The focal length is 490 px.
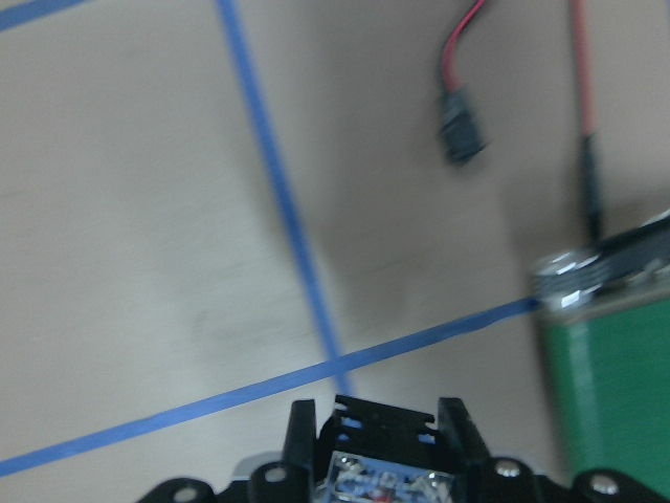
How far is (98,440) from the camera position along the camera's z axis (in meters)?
0.30

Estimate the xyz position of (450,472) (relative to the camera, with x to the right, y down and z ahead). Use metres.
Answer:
(0.031, 0.061, 0.135)

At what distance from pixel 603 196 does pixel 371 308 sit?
0.15 m

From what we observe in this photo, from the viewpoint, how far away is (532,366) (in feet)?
0.98

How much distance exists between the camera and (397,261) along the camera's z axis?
289 mm

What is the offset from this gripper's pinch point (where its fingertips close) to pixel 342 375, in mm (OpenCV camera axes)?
(-9, 18, 138)

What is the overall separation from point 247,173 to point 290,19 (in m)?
0.09

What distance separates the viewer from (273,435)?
0.991 ft

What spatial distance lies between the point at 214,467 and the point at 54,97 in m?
0.24

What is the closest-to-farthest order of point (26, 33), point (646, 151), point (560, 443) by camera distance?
point (26, 33)
point (646, 151)
point (560, 443)

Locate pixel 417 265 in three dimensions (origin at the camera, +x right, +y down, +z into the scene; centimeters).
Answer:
(4.7, 0.7, 29.0)

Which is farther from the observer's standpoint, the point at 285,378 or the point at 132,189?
the point at 285,378

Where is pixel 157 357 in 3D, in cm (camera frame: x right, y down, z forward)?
(-10.8, 6.3, 29.2)

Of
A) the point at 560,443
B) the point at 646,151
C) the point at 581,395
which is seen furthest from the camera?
the point at 560,443

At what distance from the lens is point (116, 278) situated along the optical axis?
0.28m

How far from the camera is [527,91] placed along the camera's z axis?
10.92 inches

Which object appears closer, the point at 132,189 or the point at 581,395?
the point at 581,395

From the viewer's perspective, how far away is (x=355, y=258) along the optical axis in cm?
28.8

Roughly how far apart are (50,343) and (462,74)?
0.29m

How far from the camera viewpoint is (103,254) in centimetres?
28.2

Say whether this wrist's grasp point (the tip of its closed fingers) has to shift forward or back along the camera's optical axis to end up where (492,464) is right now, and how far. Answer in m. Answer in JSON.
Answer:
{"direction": "back", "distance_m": 0.046}

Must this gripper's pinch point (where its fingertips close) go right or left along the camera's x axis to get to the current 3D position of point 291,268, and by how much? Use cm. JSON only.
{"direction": "left", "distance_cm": 4.0}

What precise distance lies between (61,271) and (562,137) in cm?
30.2

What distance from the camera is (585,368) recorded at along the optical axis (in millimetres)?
226

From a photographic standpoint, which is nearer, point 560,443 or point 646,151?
point 646,151

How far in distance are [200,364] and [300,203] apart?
11.4cm

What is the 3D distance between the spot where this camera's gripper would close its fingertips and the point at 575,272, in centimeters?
12.4
